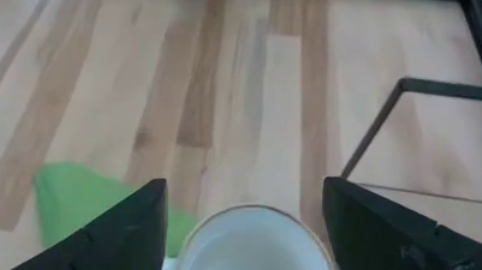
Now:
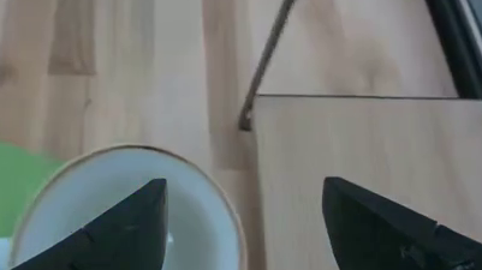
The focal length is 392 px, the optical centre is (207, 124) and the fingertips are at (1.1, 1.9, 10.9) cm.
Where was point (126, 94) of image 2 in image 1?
[235, 167]
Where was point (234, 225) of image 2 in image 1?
out of view
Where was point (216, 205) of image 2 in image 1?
[315, 261]
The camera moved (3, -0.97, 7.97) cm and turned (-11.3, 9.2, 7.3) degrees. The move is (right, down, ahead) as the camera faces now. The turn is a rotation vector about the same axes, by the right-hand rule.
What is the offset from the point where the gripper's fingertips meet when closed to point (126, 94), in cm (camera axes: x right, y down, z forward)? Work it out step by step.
Match in image 1: (235, 167)
Lens distortion: small
With the camera's turn undone = (235, 167) rotated by (11.3, -9.2, -7.3) degrees = (172, 90)
Shift in x = 172 - 126 = 46 px
Pixels from centre = 172 - 207 = -35 px
Depth = (focal length × move right - pixels from centre × move ahead) / shift = (392 × 3 - (-35) × 7.97) / 46 = (1176 - (-278.95)) / 46 = 1454.95 / 46 = 31.6 cm
Right of the camera = (x - centre x) × depth / focal length = (126 - 207) × 31.6 / 392 = -6.5 cm
Down from the camera = (y - centre y) × depth / focal length = (94 - 124) × 31.6 / 392 = -2.4 cm
From the fingertips = (right, down, depth) - fingertips = (-6.5, -2.4, 31.6) - (1.1, 1.9, 10.9) = (-7.6, -4.3, 20.7) cm
Between the fingers? no
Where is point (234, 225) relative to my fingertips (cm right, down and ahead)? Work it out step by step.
Match in image 1: out of view, so can't triangulate
Depth ≈ 16.5 cm
Right of the camera = (x - centre x) × depth / focal length = (234 - 207) × 16.5 / 392 = 1.1 cm
Down from the camera = (y - centre y) × depth / focal length = (225 - 124) × 16.5 / 392 = 4.3 cm
From the fingertips = (right, down, depth) - fingertips = (1.1, 4.3, 16.5) - (1.1, 1.9, 10.9) = (0.0, 2.4, 5.6) cm
Between the fingers? no
